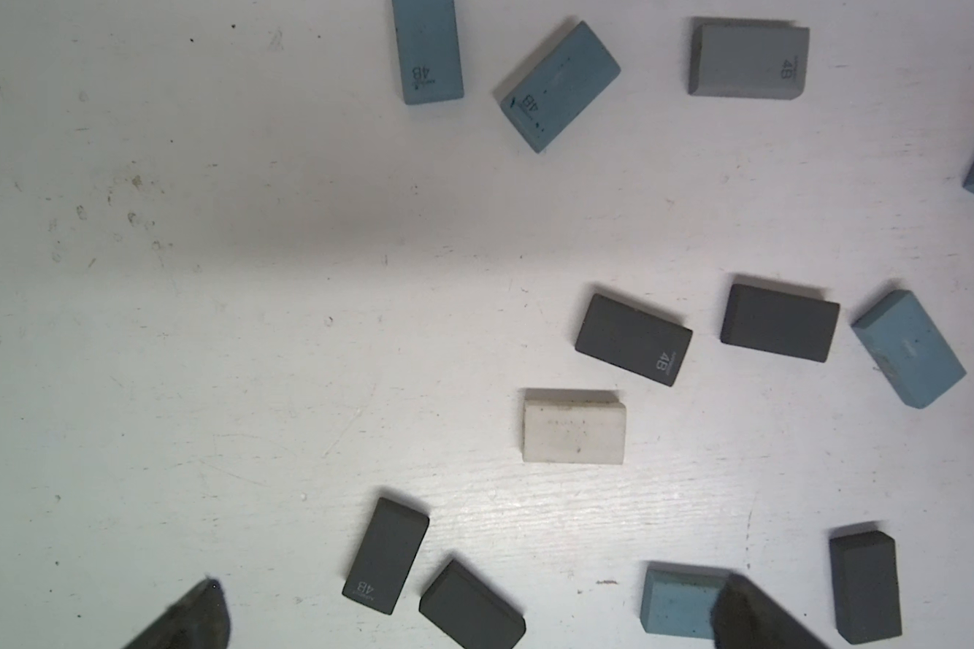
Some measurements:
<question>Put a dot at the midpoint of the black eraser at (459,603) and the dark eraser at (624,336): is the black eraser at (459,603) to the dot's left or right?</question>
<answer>left</answer>
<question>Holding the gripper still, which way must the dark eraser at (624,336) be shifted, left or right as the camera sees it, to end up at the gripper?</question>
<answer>left</answer>
